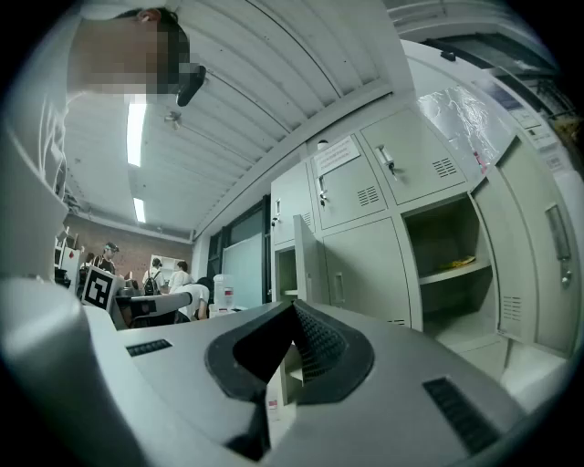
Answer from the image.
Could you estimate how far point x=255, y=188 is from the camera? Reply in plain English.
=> Point x=255, y=188 appears at a camera distance of 81.9 inches.
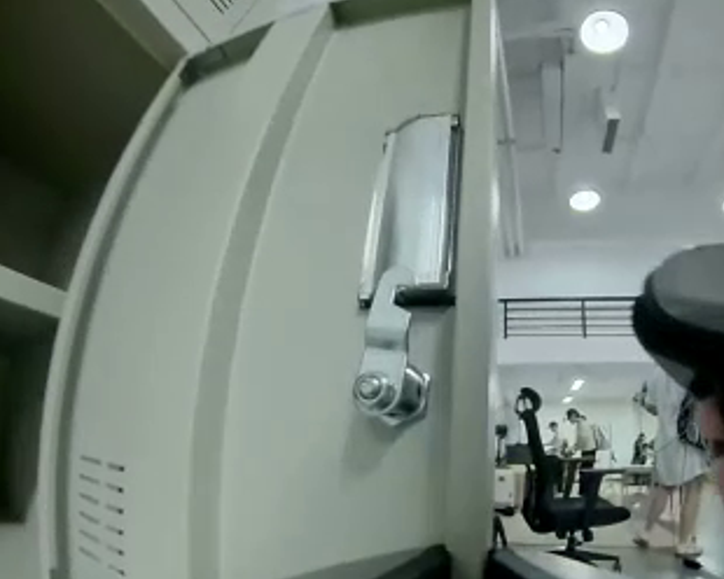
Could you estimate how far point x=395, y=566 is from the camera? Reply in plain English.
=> Point x=395, y=566 appears at a camera distance of 3.0 inches.
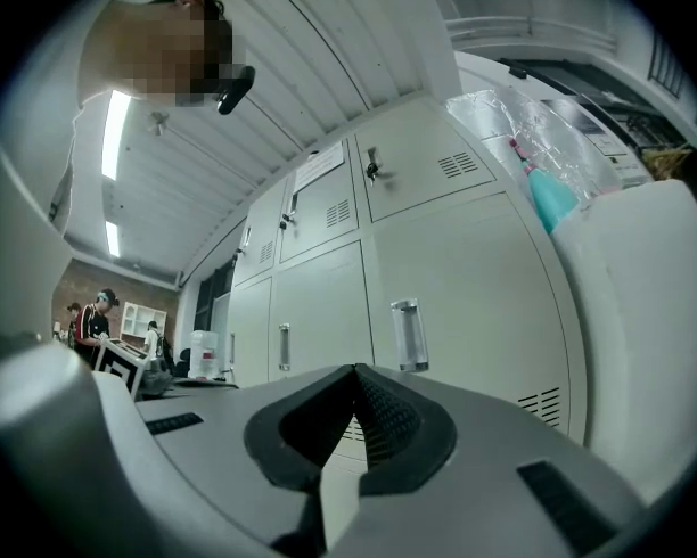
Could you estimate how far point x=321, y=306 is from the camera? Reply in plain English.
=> Point x=321, y=306 appears at a camera distance of 13.9 inches.
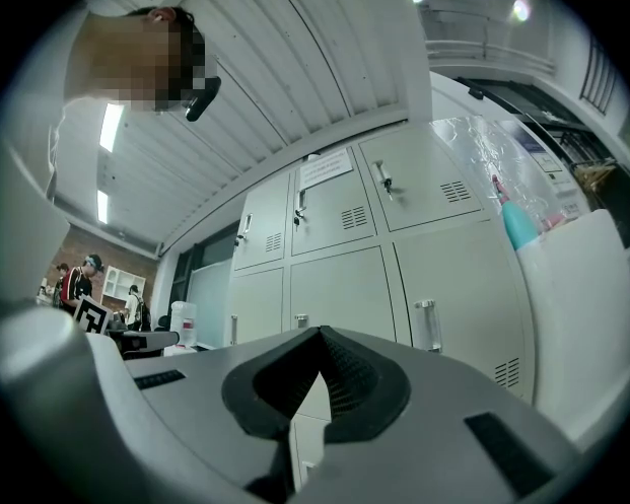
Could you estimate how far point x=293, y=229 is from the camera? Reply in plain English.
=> Point x=293, y=229 appears at a camera distance of 20.1 inches.
